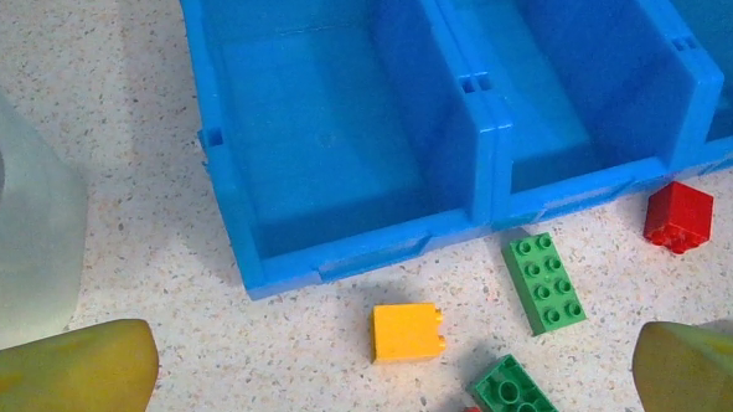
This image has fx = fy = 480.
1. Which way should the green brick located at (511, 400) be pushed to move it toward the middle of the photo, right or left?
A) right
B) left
B)
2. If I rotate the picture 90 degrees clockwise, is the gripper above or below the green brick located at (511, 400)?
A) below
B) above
B)
